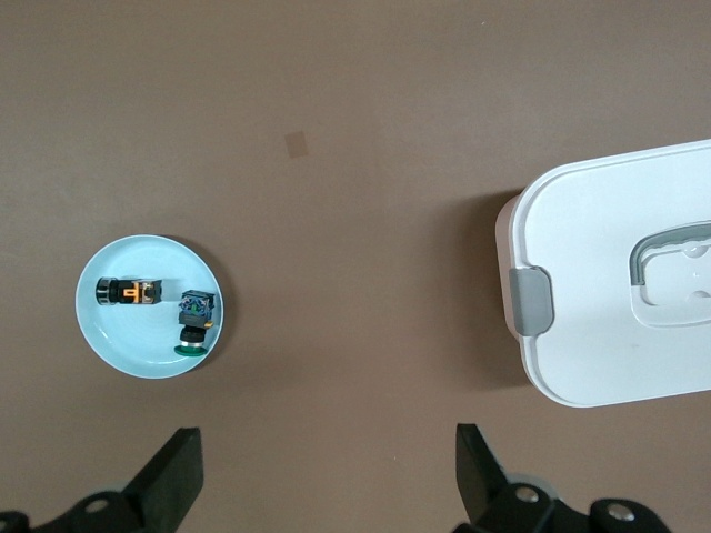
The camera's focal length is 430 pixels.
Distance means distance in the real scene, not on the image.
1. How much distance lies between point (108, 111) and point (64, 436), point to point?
about 43.6 cm
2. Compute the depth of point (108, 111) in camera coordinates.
about 52.0 cm
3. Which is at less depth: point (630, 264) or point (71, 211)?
point (630, 264)
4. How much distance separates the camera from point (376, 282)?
about 55.2 cm
